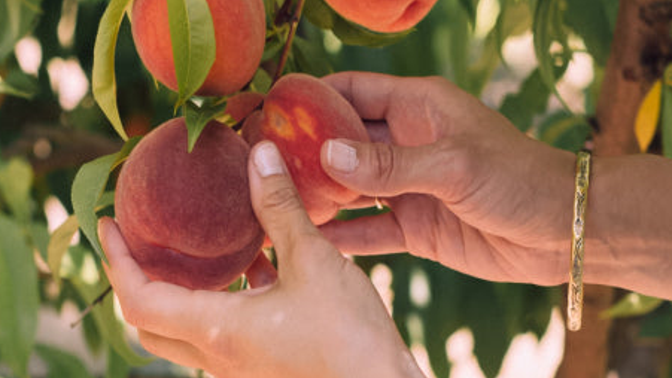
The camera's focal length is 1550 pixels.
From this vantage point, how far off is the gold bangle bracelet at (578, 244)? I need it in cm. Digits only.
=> 64.9
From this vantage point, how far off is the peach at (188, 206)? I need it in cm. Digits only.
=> 54.2
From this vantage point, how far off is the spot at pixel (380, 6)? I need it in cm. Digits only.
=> 60.9
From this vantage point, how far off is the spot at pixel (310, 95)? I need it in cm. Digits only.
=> 55.8
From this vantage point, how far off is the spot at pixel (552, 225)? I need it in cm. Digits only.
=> 65.7
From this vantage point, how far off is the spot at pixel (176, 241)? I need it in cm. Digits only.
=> 55.0
